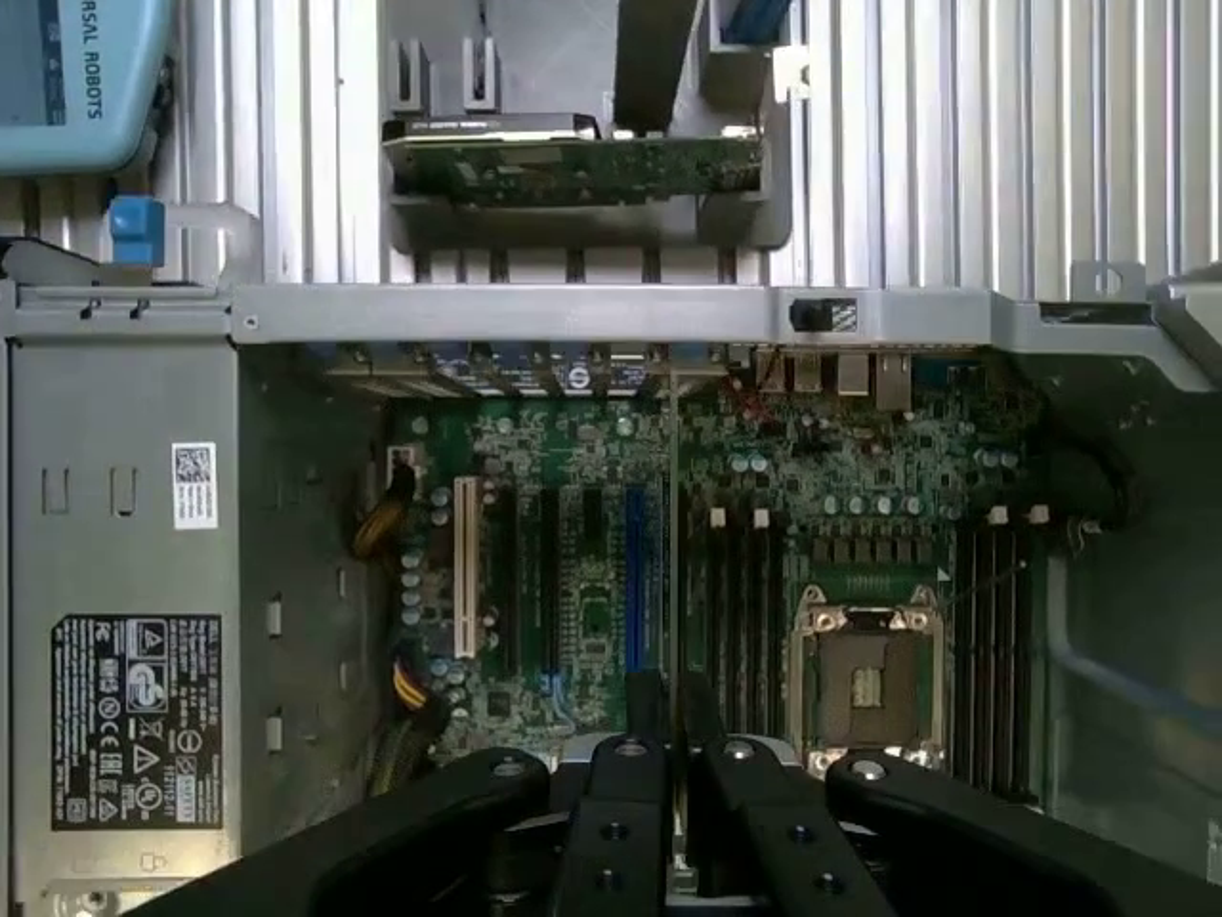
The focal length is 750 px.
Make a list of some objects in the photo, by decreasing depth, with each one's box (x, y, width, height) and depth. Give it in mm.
1. green expansion card: [391, 386, 646, 384]; 371 mm
2. green expansion card: [386, 138, 378, 70]; 332 mm
3. open metal computer chassis: [0, 264, 1222, 636]; 220 mm

